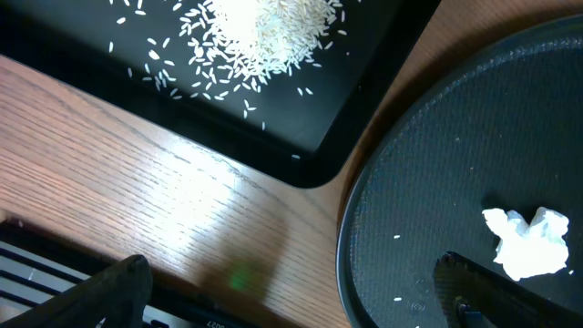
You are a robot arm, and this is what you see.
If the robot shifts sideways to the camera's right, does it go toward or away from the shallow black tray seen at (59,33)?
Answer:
away from
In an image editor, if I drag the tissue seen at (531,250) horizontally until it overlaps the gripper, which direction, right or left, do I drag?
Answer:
left
